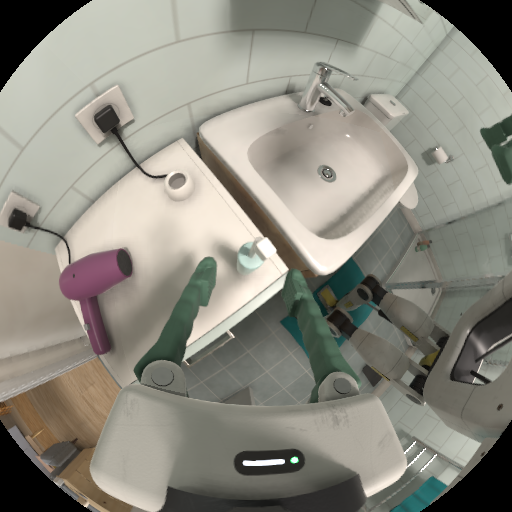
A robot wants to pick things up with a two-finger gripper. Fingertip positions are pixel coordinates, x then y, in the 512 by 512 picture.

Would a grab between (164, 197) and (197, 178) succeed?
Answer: Yes

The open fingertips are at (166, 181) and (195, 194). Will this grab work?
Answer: Yes

